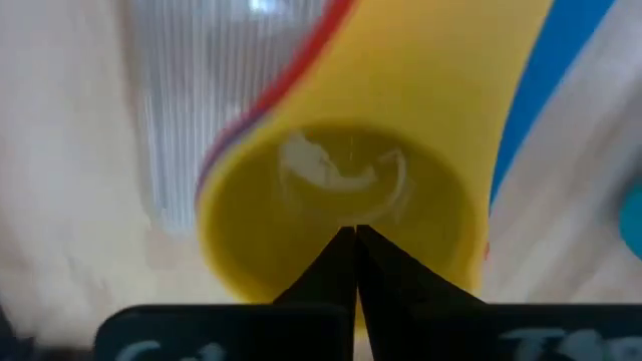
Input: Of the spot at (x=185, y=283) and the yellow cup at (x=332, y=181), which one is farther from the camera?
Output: It would be the spot at (x=185, y=283).
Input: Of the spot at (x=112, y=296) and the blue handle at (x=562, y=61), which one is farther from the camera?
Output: It would be the spot at (x=112, y=296).
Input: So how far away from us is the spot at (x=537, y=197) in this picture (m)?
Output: Maybe 0.160 m.
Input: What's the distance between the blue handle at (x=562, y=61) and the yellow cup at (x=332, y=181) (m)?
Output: 0.103 m or so.
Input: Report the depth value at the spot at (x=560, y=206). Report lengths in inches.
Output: I'd say 6.4 in.
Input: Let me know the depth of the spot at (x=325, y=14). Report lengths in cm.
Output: Maybe 11.7 cm.
